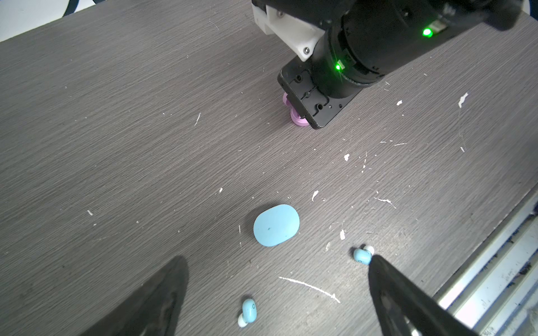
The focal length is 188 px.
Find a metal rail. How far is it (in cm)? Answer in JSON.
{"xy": [494, 276], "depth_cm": 24.1}
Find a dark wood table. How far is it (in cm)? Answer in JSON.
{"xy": [116, 131], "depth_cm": 29.4}
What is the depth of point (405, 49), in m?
0.11
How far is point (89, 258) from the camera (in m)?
0.24
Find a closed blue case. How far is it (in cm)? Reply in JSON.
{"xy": [275, 225], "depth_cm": 22.8}
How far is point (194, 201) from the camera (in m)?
0.26
